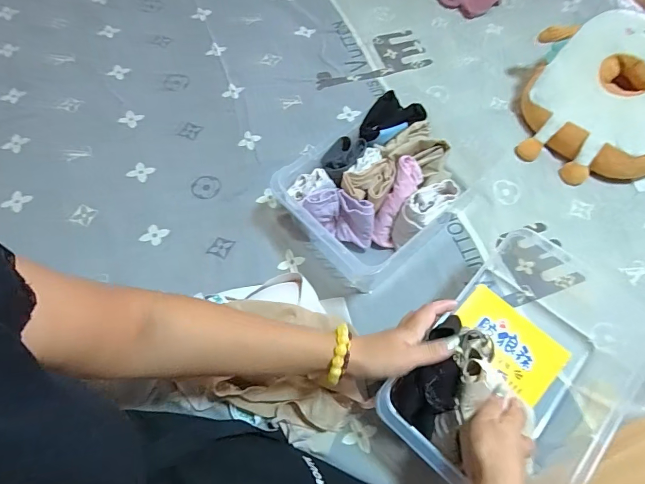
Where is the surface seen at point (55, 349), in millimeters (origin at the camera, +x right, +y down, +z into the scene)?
(-190, 76, 275)

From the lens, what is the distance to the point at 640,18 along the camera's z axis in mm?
687

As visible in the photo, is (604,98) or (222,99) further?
(222,99)

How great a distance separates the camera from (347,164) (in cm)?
63.6

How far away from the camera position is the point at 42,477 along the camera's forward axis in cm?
20.4

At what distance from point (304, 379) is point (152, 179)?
48.5 cm

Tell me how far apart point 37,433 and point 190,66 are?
2.748 ft

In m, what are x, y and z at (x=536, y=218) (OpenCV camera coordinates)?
(0.386, -0.042, 0.701)

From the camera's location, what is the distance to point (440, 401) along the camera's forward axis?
1.425 ft

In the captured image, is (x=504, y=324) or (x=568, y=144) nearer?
(x=504, y=324)

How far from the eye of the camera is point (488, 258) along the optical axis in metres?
0.66

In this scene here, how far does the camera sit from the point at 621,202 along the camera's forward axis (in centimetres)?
71.1

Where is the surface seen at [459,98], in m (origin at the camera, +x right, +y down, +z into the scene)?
(0.288, -0.302, 0.817)

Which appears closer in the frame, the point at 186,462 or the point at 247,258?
the point at 186,462

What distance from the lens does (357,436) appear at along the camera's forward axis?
0.54m

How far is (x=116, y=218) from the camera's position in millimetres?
696

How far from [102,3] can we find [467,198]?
996 mm

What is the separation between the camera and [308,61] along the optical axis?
2.854ft

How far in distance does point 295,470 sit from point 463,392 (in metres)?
0.22

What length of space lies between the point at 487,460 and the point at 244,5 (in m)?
1.04

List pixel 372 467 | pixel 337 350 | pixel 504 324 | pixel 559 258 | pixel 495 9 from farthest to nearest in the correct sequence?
1. pixel 495 9
2. pixel 559 258
3. pixel 504 324
4. pixel 372 467
5. pixel 337 350

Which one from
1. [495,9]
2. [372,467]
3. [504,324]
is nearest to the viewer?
[372,467]

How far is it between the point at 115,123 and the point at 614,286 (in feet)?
3.18
